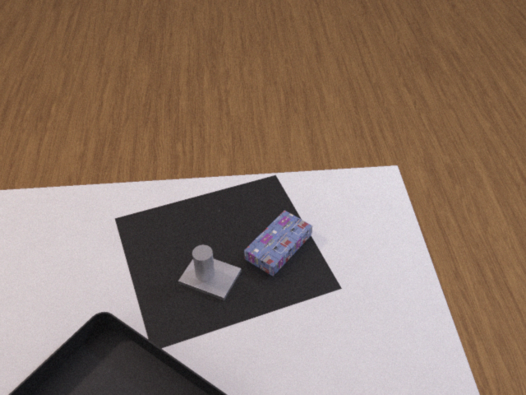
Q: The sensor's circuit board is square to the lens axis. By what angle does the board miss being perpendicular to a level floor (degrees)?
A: 45°.
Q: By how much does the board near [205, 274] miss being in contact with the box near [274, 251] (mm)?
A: 26 mm.
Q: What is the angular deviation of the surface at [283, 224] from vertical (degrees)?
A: 90°.
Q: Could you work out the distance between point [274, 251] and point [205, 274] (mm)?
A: 135 mm.
